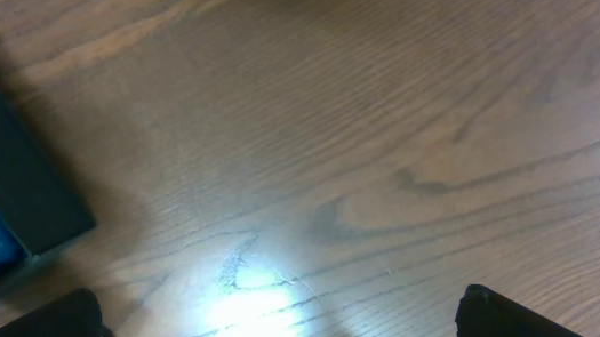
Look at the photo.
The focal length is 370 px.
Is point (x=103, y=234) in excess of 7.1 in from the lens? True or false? true
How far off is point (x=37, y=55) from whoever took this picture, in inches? approximately 11.3 in
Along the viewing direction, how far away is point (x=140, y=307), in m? approximately 0.309 m
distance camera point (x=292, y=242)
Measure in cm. approximately 30.9 cm
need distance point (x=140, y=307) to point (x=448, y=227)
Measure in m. approximately 0.271 m
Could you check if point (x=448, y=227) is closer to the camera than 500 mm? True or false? true
